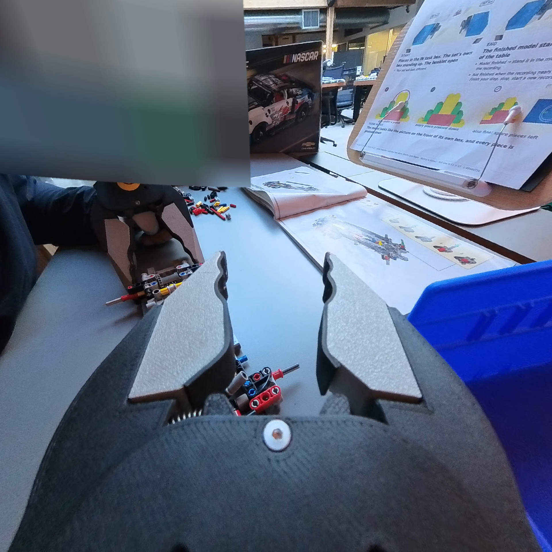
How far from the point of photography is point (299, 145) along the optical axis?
0.776 m

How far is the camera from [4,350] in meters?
0.239

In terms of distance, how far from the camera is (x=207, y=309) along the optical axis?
0.090 meters

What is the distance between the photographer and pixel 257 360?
208 millimetres

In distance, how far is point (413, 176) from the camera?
0.351 meters

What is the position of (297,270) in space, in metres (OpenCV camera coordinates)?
(0.028, -0.008, 0.302)

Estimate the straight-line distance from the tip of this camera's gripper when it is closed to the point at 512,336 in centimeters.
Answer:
16.8

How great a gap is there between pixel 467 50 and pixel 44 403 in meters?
0.628

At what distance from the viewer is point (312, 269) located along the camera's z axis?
0.989ft

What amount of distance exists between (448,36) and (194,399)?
1.788ft

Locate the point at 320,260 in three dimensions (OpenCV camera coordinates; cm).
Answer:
(5.9, -2.0, 30.6)

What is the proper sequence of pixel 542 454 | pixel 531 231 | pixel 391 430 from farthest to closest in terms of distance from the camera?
pixel 531 231
pixel 542 454
pixel 391 430

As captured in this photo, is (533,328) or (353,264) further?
(353,264)

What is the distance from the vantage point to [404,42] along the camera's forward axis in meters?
0.389

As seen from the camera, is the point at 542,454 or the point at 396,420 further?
the point at 542,454

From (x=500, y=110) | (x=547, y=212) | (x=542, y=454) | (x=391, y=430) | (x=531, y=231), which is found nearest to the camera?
(x=391, y=430)

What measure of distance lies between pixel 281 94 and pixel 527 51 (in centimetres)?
58.7

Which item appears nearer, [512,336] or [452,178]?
[512,336]

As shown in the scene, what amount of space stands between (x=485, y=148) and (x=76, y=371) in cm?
51.7

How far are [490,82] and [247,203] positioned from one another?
0.396 m

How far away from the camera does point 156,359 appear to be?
7.0cm

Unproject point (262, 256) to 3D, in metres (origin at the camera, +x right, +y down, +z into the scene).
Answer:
(-0.020, -0.028, 0.333)

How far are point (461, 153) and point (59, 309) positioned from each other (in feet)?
1.807

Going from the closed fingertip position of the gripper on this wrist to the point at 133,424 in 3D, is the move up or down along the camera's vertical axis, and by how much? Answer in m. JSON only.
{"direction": "down", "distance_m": 0.049}

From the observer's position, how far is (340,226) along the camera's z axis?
36.8 centimetres

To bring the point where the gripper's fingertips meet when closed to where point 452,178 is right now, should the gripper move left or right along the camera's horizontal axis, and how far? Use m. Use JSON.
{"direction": "right", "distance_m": 0.232}

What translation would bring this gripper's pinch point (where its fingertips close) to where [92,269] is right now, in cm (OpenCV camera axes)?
(-27.1, 0.5, 18.9)
